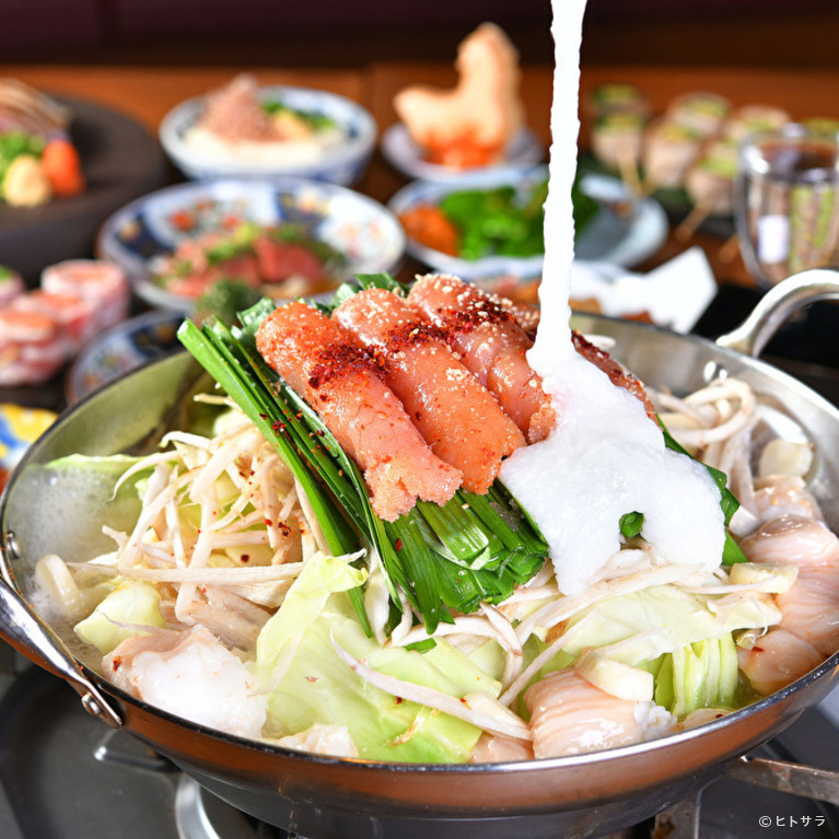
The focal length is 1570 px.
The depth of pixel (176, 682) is 0.456 m.
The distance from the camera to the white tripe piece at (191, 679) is 0.458 m.
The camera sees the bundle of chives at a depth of 0.483 m.
